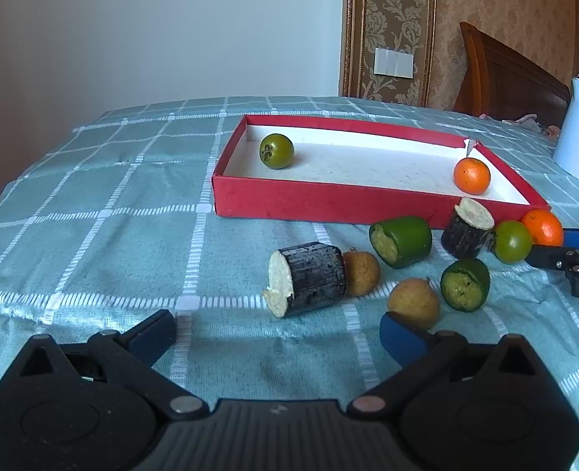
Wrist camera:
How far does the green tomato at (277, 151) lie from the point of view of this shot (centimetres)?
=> ~28.9 centimetres
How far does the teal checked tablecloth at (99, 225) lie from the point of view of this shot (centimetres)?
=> ~22.2 centimetres
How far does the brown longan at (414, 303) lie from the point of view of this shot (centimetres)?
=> ~14.4 centimetres
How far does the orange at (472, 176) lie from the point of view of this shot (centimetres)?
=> ~28.4 centimetres
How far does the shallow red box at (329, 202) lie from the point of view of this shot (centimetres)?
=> ~22.2 centimetres
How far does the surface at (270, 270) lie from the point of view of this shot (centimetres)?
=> ~16.6 centimetres
